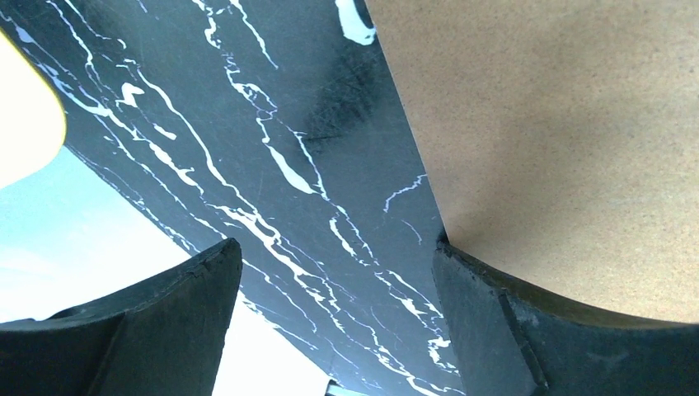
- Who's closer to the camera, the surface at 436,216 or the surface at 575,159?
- I'd say the surface at 575,159.
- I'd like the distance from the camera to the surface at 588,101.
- The depth is 8.6cm.
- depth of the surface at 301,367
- That's 40.5cm.
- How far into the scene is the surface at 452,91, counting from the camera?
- About 9.8cm.
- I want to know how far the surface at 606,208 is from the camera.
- It's about 10.5cm away.
